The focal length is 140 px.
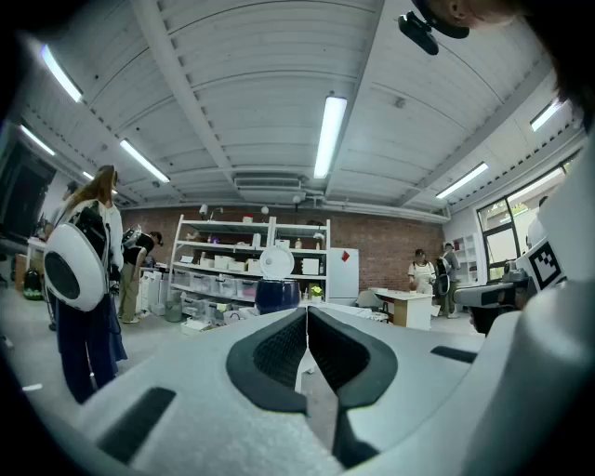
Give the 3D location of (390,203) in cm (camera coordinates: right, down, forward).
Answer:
(224.7, -88.3, 317.4)

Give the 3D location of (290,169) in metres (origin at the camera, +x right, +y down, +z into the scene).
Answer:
(-0.190, -1.071, 2.067)

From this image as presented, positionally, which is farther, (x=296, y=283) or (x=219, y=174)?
(x=219, y=174)

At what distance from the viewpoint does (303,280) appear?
2655 millimetres

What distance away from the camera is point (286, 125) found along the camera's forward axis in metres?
1.498

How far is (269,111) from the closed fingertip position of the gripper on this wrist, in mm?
1995

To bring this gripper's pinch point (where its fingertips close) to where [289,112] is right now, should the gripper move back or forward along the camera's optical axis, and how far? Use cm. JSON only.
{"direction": "forward", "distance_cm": 120.6}

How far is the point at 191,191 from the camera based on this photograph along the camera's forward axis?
9.759ft

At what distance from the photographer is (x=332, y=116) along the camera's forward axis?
3.512ft

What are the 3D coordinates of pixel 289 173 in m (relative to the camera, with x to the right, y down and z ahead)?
(-0.240, -1.189, 2.441)

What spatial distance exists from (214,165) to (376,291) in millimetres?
3723

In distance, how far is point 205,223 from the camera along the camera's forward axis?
7.441 feet

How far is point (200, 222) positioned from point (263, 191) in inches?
52.41

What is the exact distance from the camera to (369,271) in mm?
2795

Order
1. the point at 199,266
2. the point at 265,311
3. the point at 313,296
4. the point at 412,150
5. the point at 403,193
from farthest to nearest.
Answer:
the point at 403,193
the point at 199,266
the point at 412,150
the point at 313,296
the point at 265,311

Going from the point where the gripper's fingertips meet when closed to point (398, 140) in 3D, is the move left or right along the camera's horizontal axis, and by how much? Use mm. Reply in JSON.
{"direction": "right", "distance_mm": 1333}

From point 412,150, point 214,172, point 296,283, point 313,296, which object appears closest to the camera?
point 296,283

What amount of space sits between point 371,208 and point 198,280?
3.567 m

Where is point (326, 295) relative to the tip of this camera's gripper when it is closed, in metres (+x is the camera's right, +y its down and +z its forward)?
(0.362, 0.829, 1.928)

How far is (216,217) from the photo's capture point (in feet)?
9.464

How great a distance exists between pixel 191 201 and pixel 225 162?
1849 mm

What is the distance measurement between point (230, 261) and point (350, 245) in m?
2.362

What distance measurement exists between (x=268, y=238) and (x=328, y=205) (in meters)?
1.424

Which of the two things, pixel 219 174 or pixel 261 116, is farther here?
pixel 219 174

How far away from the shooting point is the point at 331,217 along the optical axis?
306.4 centimetres

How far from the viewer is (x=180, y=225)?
2.224 metres
